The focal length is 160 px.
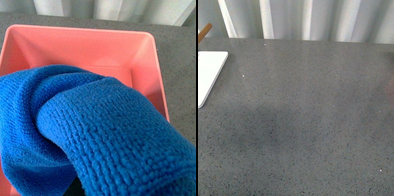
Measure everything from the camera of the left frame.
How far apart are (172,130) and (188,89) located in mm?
380

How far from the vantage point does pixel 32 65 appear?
35.4cm

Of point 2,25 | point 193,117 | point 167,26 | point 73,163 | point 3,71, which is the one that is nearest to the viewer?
point 73,163

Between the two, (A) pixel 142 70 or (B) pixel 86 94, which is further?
(A) pixel 142 70

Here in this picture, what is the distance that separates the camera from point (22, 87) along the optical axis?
75mm

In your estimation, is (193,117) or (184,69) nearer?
(193,117)

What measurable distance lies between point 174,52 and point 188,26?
11.8 centimetres

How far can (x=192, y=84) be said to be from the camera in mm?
411

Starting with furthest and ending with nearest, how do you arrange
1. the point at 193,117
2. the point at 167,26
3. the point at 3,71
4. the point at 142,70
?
the point at 167,26 > the point at 193,117 > the point at 142,70 > the point at 3,71

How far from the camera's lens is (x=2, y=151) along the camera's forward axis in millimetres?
87

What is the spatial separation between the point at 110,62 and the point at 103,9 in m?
0.161

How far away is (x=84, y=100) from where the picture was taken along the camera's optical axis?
0.228ft

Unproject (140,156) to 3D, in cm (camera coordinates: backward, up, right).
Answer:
(-6.1, -2.2, 1.6)

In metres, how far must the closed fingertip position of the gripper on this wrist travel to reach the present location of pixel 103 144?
0.039

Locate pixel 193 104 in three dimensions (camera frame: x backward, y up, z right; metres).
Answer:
(-0.388, -0.015, 0.224)

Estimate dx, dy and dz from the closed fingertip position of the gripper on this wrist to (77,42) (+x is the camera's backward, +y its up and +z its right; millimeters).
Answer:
(-213, 131, -44)

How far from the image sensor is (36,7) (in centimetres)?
42.6

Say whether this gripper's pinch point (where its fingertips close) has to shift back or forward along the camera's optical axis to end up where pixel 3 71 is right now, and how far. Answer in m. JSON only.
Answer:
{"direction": "forward", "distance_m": 0.145}

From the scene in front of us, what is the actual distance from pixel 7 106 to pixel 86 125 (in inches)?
1.67

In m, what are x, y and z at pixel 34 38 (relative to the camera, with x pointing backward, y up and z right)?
(-0.299, 0.111, -0.119)

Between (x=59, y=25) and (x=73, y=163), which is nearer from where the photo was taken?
(x=73, y=163)

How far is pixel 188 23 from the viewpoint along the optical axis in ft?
1.580

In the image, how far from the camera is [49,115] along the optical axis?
0.068m

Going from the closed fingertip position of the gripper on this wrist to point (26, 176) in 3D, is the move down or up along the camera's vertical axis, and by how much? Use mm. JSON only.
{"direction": "down", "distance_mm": 26}

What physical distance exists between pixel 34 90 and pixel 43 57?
0.973ft

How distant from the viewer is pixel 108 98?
0.071m

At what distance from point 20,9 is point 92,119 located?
50.2cm
